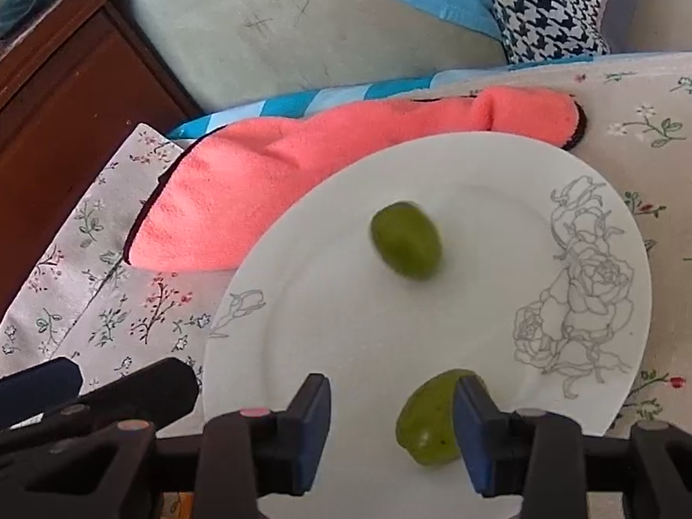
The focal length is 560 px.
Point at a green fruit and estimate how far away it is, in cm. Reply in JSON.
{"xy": [404, 238], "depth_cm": 24.3}
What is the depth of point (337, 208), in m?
0.30
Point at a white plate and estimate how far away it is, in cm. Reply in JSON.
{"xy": [313, 298], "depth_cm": 27.1}
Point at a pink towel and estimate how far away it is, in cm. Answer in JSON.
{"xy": [246, 173], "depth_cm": 33.5}
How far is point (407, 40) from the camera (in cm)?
37.0
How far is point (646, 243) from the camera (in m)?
0.22
